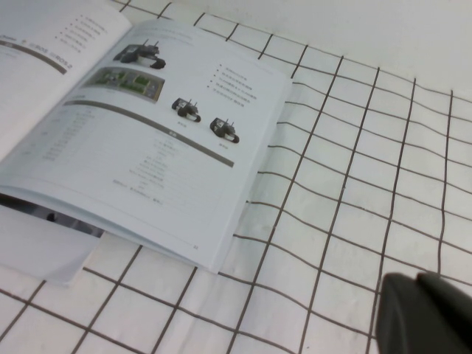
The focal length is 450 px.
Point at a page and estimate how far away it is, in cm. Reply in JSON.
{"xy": [151, 147], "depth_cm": 40.7}
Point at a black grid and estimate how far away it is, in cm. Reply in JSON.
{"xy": [269, 243], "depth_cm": 37.4}
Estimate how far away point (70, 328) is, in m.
0.31
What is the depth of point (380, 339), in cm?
11.6
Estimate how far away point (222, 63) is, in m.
0.50
